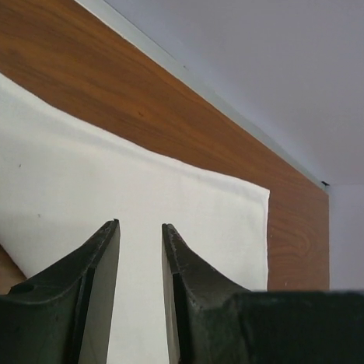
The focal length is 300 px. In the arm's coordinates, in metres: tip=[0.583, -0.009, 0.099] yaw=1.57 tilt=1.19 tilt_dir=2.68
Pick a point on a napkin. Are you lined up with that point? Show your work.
Napkin: at (137, 178)
Spot straight below the gripper: (53, 228)
Error right in the picture ~ 0.078 m
Error up in the picture ~ 0.042 m
Picture right, in the arm's axes = (cos(yaw), sin(yaw)) = (cos(1.57), sin(1.57)) = (0.001, 1.000)
Picture up, in the arm's axes = (-sin(yaw), cos(yaw)) = (-1.000, 0.001)
Move = error right * picture right + error up * picture up = 0.078 * (0.001, 1.000) + 0.042 * (-1.000, 0.001) = (-0.042, 0.078) m
Target = tip + move = (0.583, -0.009) + (-0.042, 0.078) = (0.541, 0.069) m
Length of the move = sqrt((-0.042)**2 + 0.078**2) = 0.089 m
Lined up (within 0.02 m)? 0.089 >= 0.02, so no
